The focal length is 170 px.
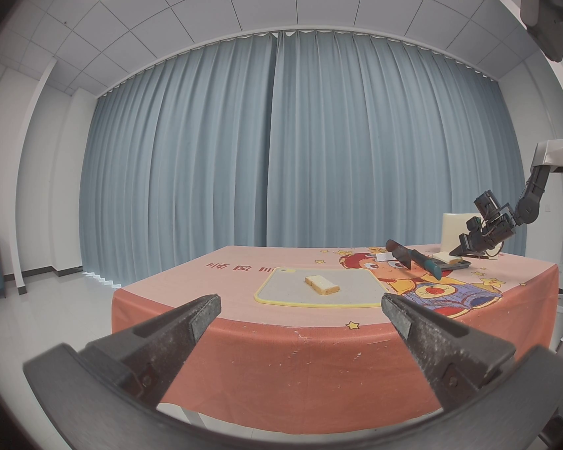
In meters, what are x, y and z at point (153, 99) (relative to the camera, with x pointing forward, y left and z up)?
(1.426, 1.498, 1.400)

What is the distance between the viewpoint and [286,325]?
0.23 metres

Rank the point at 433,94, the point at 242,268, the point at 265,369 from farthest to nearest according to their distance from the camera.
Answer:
1. the point at 433,94
2. the point at 242,268
3. the point at 265,369

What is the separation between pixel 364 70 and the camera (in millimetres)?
1132

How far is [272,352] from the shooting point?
0.20 meters

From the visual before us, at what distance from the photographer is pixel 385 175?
118.7 centimetres

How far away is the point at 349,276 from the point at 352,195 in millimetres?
951

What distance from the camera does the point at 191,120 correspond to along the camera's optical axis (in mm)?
1365

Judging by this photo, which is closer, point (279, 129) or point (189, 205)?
point (279, 129)

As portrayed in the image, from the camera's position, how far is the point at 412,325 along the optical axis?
0.06 metres

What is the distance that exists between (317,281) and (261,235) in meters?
1.00

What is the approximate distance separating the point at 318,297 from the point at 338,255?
1.216 feet

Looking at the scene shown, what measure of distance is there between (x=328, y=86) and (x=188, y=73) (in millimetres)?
1517

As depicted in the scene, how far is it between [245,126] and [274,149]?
34.7 centimetres

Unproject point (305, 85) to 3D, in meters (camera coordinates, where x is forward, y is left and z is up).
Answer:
(1.219, -0.194, 1.209)

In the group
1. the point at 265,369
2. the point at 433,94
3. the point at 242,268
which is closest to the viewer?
the point at 265,369

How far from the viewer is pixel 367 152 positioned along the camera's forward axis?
1190mm

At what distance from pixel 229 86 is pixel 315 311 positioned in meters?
1.85

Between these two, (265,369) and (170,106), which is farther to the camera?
(170,106)

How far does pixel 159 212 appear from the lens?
146.5 cm

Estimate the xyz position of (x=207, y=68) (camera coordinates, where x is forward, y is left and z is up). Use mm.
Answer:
(1314, 804, 1601)

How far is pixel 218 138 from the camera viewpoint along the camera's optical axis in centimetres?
132.0

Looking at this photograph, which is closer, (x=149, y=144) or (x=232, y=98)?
(x=232, y=98)
